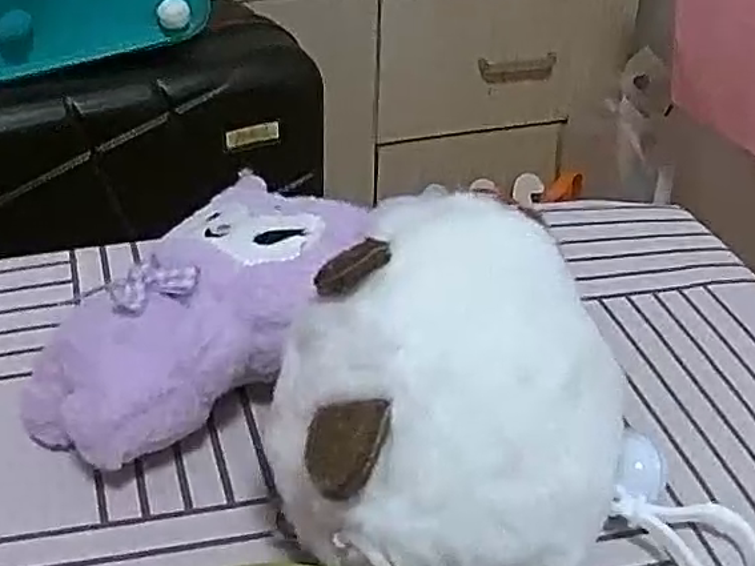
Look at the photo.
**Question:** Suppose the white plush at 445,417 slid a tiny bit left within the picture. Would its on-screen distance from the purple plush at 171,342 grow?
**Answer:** No

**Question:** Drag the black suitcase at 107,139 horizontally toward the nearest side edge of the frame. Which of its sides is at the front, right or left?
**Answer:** Left

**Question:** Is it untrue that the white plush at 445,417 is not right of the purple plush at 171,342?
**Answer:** Yes

